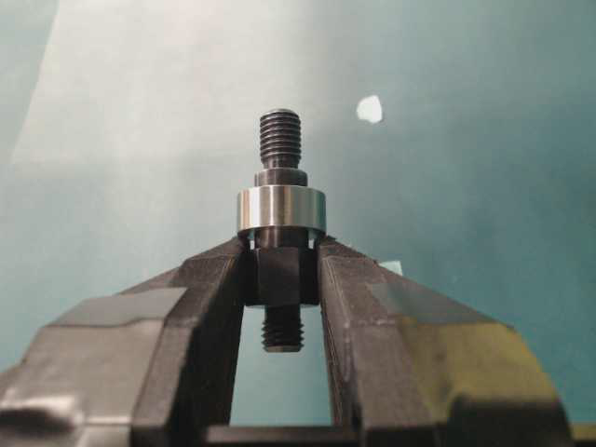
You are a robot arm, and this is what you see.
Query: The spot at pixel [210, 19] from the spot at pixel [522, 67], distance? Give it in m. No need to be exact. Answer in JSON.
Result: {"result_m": 0.15}
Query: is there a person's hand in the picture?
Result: no, there isn't
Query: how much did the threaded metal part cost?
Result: can't tell from a photo
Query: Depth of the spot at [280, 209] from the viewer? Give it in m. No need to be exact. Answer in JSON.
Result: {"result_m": 0.15}
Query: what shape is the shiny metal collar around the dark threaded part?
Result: it's round, like a short cylinder or ring.
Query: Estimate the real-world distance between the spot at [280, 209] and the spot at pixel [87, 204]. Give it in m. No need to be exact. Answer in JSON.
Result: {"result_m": 0.14}
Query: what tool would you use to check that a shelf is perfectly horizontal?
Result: a spirit level
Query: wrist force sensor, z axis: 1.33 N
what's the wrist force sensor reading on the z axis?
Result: 1.33 N
